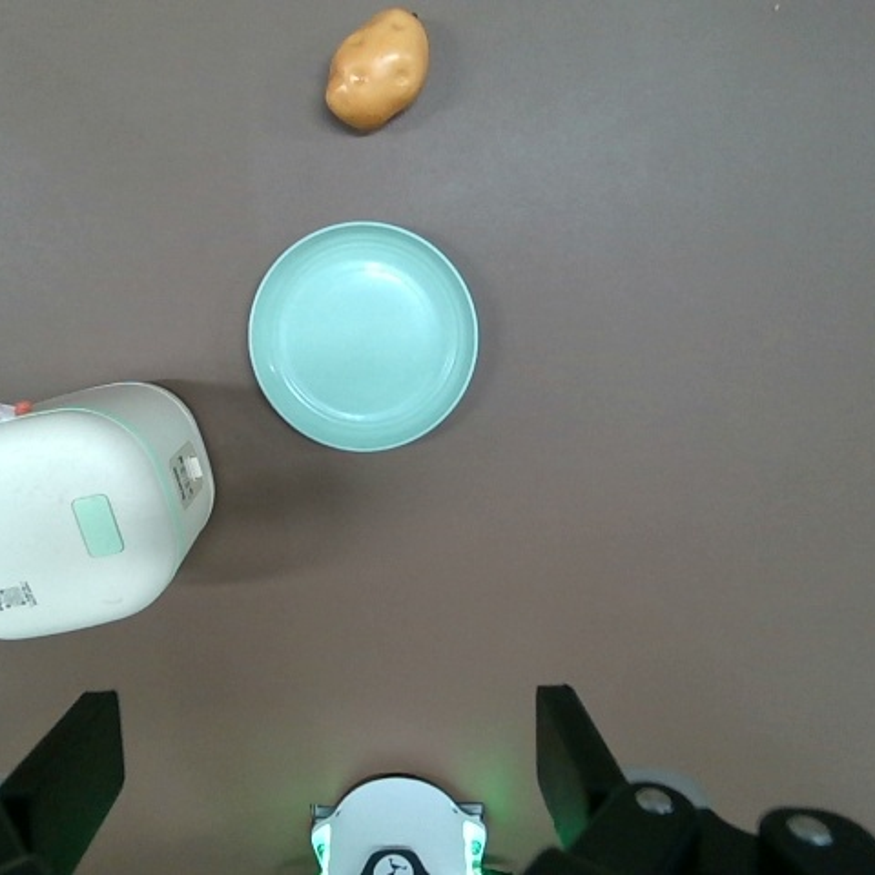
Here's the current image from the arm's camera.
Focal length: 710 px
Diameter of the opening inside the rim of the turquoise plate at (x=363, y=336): 18.4 centimetres
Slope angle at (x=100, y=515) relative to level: 7°
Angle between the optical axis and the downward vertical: 15°
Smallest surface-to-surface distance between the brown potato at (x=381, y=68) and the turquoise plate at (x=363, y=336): 7.0 centimetres
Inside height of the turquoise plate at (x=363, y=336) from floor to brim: 1.5 centimetres
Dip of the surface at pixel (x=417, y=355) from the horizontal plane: 4°
